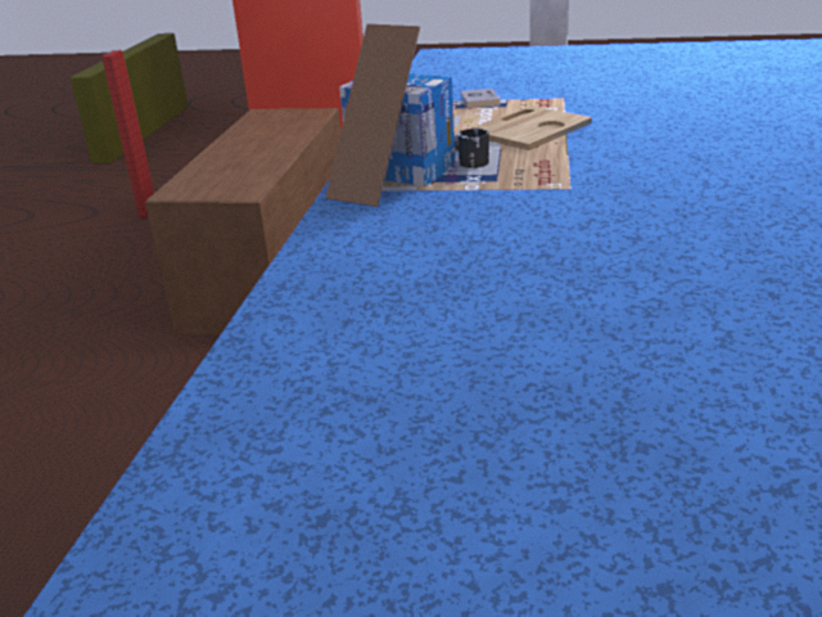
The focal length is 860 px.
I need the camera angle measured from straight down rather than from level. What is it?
61°

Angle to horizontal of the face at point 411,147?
90°

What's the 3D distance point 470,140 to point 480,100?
28.8 cm

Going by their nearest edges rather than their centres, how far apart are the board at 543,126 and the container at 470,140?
6.2 cm

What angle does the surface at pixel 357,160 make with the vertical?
35°

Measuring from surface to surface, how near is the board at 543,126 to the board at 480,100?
6.0 cm

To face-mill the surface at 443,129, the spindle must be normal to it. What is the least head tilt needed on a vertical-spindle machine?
90°

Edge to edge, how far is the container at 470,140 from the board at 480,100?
24.0 cm

